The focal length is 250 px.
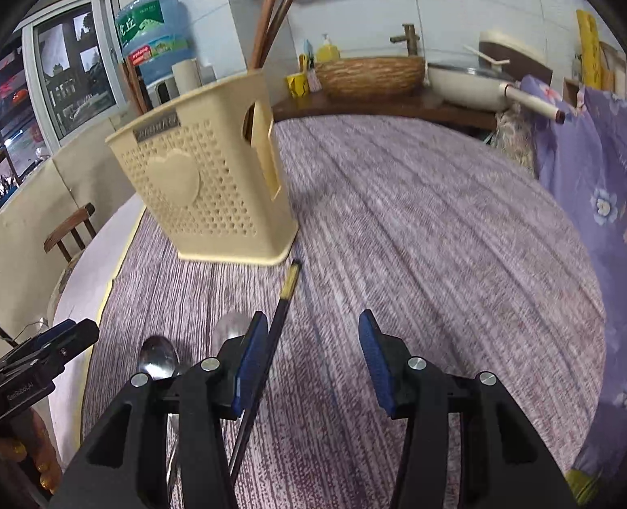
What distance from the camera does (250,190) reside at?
164 millimetres

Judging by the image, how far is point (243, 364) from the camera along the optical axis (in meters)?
0.080

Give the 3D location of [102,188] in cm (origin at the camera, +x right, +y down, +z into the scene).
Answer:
(-83.1, -26.1, 69.2)

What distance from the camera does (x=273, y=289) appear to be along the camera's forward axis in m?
0.197

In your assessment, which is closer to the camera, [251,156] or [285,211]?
[251,156]

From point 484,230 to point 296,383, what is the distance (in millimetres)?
213

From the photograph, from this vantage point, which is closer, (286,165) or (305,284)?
(305,284)

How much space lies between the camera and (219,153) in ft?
0.468

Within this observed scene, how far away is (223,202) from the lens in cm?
17.7

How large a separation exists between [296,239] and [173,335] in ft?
0.468

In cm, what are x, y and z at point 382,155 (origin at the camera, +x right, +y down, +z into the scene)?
(10.2, -14.6, 33.6)

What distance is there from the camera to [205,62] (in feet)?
2.229

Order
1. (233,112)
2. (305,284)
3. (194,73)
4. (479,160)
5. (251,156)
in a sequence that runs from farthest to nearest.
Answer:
(194,73)
(479,160)
(305,284)
(251,156)
(233,112)

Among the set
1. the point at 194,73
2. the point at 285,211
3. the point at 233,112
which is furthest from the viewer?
the point at 194,73

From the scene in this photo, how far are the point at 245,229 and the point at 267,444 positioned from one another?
0.156 m

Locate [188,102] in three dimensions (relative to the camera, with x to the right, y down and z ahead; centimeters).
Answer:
(-7.4, -9.0, 11.4)

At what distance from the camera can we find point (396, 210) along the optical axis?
24.1cm

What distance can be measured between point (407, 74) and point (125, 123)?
3.332 ft

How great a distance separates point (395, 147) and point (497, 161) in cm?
16.9

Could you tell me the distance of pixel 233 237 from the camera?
20.3 centimetres

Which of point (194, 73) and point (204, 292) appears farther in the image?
point (194, 73)

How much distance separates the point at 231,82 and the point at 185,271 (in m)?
0.187

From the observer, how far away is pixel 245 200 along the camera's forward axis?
16.9cm
